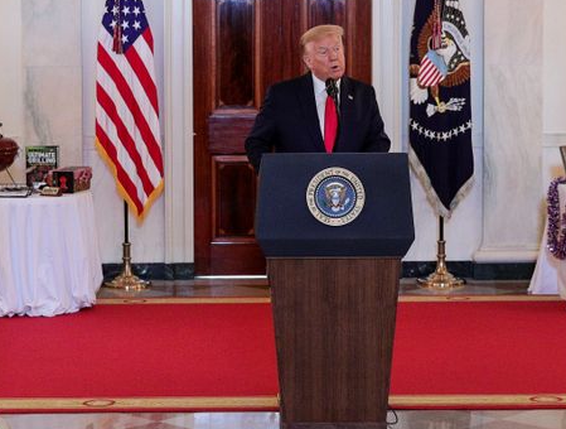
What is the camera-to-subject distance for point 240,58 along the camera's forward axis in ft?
38.9

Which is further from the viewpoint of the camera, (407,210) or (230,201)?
(230,201)

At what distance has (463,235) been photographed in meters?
11.9

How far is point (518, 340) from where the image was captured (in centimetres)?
892

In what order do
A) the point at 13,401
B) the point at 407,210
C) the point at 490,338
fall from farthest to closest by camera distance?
the point at 490,338 → the point at 13,401 → the point at 407,210

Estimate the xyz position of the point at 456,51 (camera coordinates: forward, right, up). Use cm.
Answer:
(1139, 132, 124)

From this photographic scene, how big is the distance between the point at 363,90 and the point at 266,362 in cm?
207

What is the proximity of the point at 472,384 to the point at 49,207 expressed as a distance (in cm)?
356

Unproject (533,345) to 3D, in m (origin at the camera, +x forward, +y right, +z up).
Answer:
(8.74, 1.47, -0.76)

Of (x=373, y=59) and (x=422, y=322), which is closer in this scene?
(x=422, y=322)

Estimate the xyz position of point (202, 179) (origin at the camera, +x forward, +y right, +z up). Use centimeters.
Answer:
(1192, -64, 27)

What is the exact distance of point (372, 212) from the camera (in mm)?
5990

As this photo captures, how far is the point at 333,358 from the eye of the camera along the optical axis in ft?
20.1

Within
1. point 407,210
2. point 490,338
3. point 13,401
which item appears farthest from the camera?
point 490,338

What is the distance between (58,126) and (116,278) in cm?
125

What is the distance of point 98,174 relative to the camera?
461 inches

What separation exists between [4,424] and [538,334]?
14.0 ft

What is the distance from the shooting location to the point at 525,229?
38.4 ft

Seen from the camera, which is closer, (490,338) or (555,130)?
(490,338)

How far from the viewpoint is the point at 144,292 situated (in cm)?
1122

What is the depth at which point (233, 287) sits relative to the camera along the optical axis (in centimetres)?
1145

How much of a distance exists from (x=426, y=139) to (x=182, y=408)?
486 centimetres

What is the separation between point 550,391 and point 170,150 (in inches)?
201
